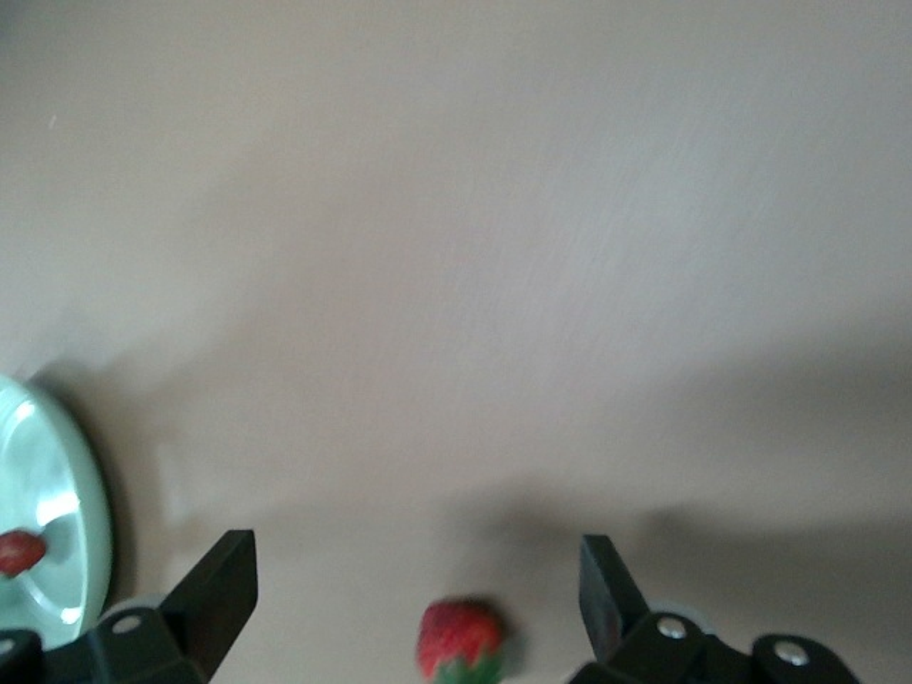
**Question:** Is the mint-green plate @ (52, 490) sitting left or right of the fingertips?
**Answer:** Left

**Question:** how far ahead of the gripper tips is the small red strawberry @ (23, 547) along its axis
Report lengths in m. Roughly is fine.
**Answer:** About 0.18 meters

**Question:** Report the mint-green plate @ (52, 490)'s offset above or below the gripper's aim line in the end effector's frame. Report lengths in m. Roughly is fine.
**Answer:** Down: 0.06 meters

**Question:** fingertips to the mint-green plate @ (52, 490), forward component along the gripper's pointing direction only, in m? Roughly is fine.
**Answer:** About 0.20 meters

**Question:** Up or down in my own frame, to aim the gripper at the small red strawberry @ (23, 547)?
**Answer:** Down

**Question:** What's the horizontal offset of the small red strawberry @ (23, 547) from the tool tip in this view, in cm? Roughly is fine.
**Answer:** Left: 27 centimeters

